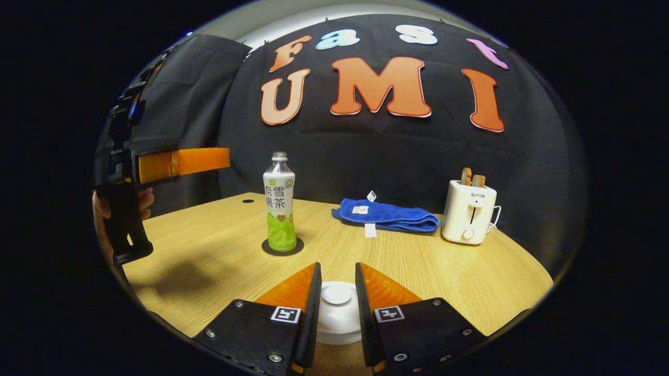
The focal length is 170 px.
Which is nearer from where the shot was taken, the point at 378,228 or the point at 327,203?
the point at 378,228

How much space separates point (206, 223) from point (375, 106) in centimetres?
71.9

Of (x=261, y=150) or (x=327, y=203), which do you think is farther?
(x=261, y=150)

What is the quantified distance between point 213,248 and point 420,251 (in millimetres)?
452

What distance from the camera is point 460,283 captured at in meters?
0.179

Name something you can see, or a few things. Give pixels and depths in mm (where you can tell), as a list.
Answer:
- white toaster (469, 211): 290 mm
- white teacup lid (337, 308)
- blue cloth (389, 215): 464 mm

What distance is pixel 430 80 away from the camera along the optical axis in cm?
39.3

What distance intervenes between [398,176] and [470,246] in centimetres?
35.7

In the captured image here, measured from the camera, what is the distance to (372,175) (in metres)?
0.593

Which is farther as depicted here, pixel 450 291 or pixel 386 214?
pixel 386 214

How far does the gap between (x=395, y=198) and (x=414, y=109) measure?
36.7 cm

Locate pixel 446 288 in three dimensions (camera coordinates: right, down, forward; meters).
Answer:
(0.173, 0.172, 0.178)

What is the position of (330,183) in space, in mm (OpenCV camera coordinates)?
(-23, -42, 669)

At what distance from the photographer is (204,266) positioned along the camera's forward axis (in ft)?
0.684

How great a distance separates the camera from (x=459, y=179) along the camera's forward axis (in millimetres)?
461

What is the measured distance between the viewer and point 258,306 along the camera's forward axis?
0.064 meters

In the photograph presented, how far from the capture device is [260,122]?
2.383 feet

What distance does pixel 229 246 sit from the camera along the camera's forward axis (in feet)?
0.970
